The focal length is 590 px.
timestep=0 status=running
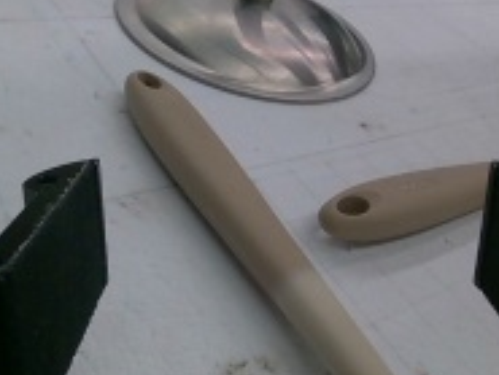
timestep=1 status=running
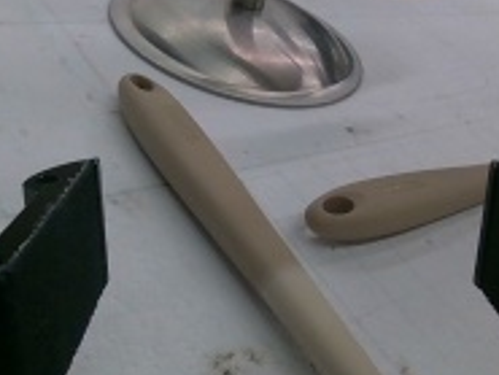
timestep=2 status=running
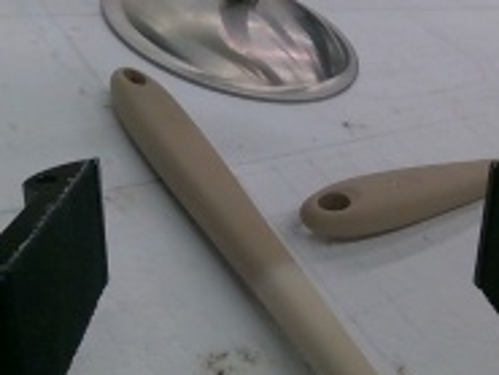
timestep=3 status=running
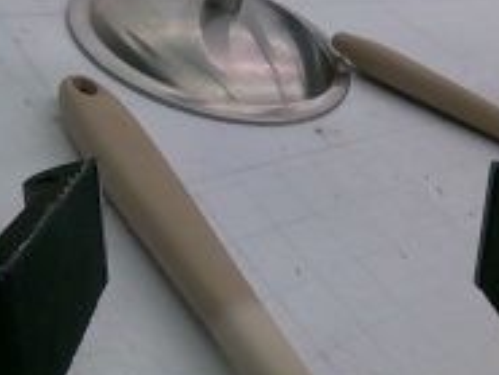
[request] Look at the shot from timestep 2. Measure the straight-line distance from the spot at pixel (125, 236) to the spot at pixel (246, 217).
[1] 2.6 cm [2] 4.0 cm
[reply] [2]
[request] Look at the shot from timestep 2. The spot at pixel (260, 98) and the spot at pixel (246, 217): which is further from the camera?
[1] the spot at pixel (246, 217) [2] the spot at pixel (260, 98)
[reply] [2]
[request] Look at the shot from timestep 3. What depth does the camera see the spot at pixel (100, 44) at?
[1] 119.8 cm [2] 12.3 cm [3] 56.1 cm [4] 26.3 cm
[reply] [4]
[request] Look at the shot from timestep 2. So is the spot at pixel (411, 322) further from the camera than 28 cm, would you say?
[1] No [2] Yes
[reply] [1]
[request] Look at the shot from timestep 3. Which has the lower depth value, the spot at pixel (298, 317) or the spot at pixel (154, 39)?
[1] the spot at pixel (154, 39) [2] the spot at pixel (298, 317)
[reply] [2]
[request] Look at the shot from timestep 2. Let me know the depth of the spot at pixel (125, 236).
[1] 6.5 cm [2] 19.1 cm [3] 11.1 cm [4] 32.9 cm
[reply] [2]
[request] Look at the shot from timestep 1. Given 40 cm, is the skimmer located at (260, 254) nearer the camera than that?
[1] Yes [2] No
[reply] [1]
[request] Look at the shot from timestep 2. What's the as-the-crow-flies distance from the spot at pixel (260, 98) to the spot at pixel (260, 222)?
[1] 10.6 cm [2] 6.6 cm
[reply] [1]
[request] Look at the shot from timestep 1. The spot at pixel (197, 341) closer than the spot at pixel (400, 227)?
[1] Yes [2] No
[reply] [1]
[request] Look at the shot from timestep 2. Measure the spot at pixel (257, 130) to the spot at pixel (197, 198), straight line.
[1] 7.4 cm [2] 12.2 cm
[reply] [1]
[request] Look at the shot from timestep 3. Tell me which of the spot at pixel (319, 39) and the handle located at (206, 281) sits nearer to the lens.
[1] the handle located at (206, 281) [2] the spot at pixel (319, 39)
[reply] [1]
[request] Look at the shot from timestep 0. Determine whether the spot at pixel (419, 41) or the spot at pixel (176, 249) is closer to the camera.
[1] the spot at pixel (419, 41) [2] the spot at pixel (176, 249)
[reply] [2]
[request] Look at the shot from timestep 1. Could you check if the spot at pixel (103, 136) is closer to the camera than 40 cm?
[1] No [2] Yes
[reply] [2]
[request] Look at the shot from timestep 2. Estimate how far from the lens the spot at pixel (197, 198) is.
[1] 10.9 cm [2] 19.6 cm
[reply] [2]
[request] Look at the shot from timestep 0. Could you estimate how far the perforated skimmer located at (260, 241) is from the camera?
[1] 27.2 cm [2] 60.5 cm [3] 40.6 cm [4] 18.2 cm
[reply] [4]
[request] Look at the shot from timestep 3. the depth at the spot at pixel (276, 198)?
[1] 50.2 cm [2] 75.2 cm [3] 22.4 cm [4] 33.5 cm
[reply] [3]
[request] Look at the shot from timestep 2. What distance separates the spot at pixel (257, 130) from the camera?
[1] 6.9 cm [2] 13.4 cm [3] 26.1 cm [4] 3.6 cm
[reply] [3]
